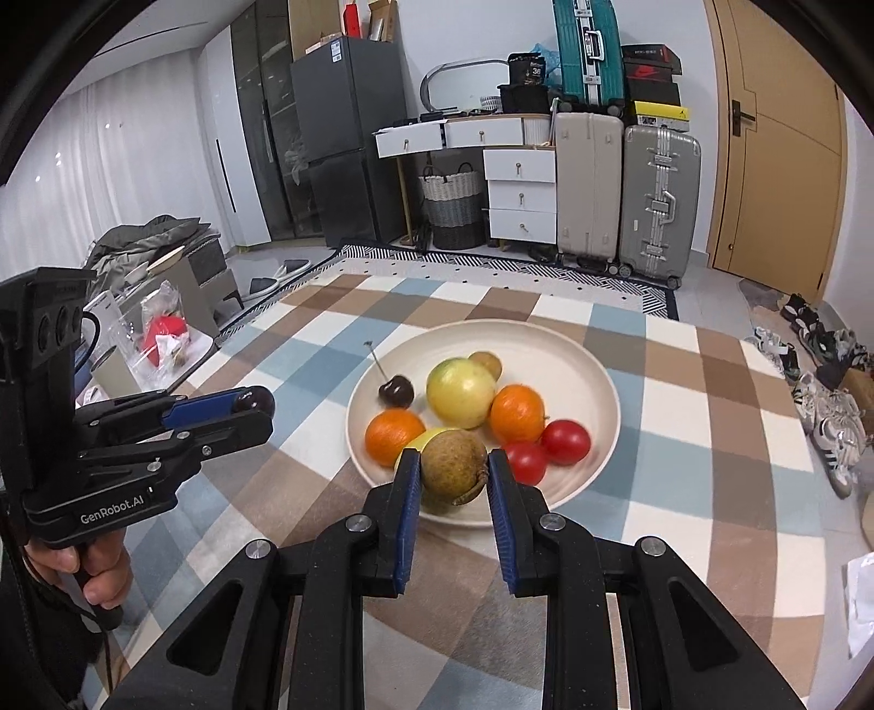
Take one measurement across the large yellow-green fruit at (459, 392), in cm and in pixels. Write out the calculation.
Actual span ≈ 5.1 cm
Opposite edges: (425, 387), (494, 397)
Span in the image = √((494 − 425)² + (397 − 387)²) = 70 px
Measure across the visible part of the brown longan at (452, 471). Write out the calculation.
Actual span ≈ 3.0 cm
Opposite edges: (451, 428), (454, 505)
Span in the image = √((454 − 451)² + (505 − 428)²) = 77 px
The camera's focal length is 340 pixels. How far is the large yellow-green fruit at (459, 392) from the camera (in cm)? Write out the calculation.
Depth = focal length × actual span / span in the image = 340 × 5.1 / 70 = 24.8 cm
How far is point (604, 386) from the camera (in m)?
0.254
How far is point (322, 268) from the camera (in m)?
2.013
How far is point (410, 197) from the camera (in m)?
2.046
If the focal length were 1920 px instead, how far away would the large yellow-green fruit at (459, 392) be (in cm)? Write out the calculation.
Depth = focal length × actual span / span in the image = 1920 × 5.1 / 70 = 139.9 cm
